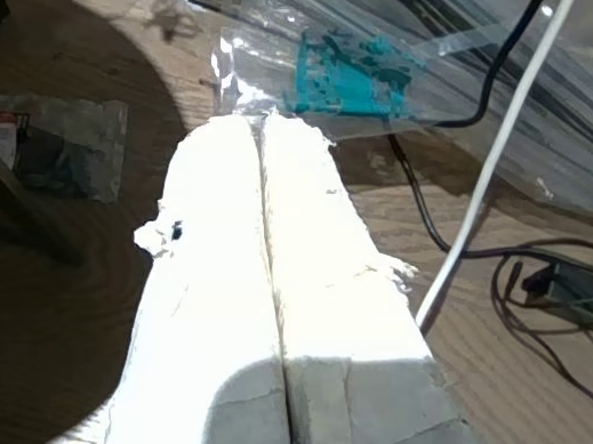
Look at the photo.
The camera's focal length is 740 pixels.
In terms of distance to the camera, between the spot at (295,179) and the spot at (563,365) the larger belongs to the spot at (563,365).
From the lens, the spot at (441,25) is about 55.1 cm away.
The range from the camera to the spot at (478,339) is 69.9 cm.
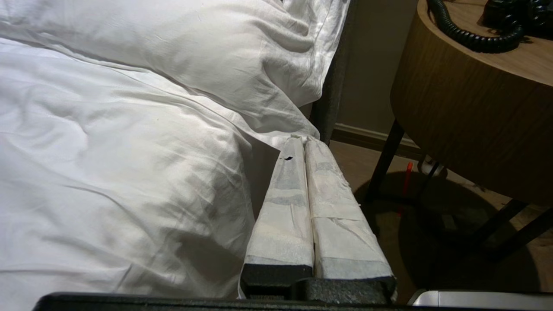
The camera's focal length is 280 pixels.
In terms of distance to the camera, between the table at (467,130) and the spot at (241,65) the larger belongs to the table at (467,130).
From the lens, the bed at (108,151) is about 24.5 cm away.
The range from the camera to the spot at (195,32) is 29.6 cm.
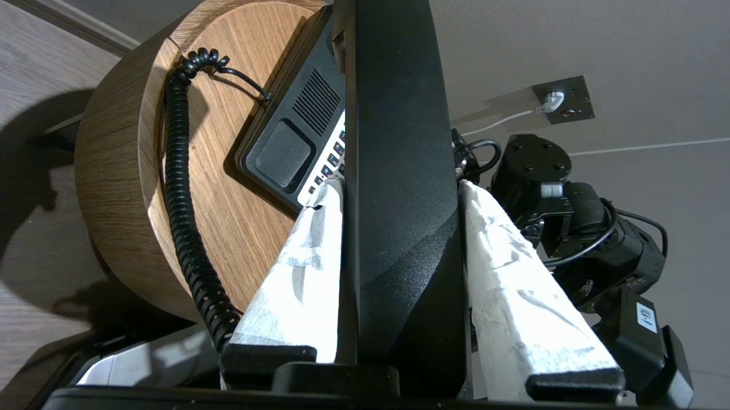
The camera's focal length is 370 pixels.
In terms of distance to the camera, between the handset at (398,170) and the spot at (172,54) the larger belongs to the spot at (172,54).
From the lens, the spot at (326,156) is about 39.2 cm away.
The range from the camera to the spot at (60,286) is 72.8 cm.
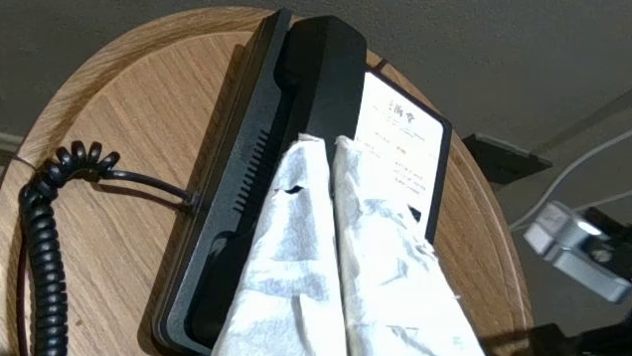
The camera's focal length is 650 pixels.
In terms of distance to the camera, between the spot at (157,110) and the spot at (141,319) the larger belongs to the spot at (157,110).
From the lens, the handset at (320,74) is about 35.6 cm away.
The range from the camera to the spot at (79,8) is 58.0 cm.
